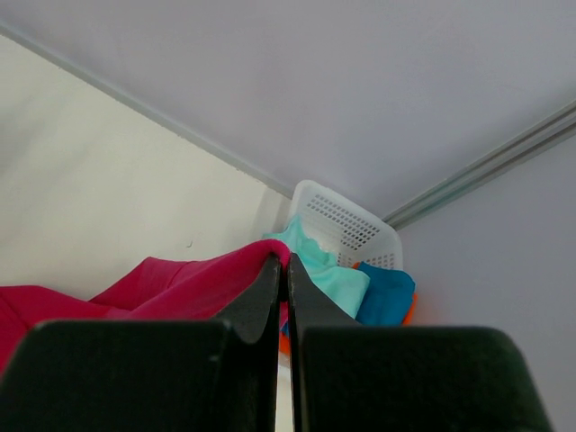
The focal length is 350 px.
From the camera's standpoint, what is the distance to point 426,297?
61.0 centimetres

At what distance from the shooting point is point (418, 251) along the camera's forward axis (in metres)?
0.680

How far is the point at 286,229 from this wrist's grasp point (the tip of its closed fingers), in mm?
410

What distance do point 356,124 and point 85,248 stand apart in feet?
1.555

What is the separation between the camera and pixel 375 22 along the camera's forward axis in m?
0.476

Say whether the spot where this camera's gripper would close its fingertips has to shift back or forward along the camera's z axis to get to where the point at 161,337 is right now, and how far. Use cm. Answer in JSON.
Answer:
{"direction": "back", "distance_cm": 11.7}

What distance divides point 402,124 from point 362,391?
2.026 ft

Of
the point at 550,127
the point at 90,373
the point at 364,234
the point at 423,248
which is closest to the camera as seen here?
the point at 90,373

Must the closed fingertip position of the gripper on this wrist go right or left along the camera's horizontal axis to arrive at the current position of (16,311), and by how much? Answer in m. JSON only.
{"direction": "left", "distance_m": 0.322}

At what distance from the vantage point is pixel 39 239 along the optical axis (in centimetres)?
48.3

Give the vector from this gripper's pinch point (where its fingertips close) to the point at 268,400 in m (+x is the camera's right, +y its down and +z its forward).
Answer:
(-0.001, 0.015, -0.087)

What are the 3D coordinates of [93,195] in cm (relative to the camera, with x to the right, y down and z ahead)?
(-30.7, -3.1, 54.8)

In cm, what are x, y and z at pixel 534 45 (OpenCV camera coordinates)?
(32.1, -22.3, 45.7)

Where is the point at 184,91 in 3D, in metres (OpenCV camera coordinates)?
(-0.189, -0.225, 0.635)

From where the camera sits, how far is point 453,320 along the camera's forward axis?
0.541 m

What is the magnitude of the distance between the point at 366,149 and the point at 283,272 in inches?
22.29

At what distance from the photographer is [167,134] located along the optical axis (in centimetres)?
67.1

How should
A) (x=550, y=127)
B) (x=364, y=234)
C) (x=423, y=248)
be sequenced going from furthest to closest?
(x=364, y=234), (x=423, y=248), (x=550, y=127)

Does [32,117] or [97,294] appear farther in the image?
[32,117]

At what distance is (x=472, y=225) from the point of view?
23.45 inches

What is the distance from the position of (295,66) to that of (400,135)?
0.704 feet

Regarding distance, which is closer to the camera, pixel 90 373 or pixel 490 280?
pixel 90 373

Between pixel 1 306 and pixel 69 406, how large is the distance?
51.1 cm

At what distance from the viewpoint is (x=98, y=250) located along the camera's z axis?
51.6 cm

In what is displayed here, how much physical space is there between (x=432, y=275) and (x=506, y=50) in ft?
1.194

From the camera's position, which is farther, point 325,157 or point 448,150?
point 325,157

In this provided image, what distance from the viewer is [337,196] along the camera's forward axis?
677 millimetres
